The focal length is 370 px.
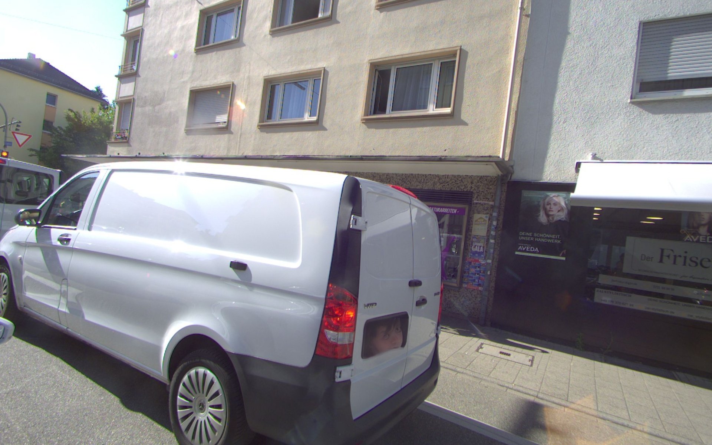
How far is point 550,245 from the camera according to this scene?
6739 millimetres

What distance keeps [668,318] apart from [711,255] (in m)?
1.12

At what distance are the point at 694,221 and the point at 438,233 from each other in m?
5.40

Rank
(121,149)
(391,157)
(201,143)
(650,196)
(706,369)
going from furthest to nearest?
(121,149), (201,143), (391,157), (706,369), (650,196)

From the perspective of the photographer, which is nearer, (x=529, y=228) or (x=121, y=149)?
(x=529, y=228)

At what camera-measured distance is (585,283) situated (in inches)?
253

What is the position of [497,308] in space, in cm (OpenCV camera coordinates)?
(271, 141, 708)

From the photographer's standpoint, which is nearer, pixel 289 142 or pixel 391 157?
pixel 391 157

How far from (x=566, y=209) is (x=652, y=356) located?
2.60m

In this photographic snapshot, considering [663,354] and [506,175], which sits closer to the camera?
[663,354]

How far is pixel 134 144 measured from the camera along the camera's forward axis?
14703 mm

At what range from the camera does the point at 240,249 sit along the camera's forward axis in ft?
7.53

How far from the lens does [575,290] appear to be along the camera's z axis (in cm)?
646

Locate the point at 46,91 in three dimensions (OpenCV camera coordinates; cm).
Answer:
(-3256, -1425, 3833)

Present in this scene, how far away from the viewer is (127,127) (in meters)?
15.6

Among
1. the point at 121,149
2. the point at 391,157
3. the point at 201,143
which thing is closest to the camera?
the point at 391,157

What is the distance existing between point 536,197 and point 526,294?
176cm

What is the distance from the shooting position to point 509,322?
6939 millimetres

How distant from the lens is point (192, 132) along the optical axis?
12.7 meters

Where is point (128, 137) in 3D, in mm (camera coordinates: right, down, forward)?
(-9341, -3751, 14916)

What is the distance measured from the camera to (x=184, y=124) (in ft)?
42.5

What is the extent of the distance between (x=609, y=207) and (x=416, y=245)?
142 inches

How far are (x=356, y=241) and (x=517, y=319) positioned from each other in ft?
19.5
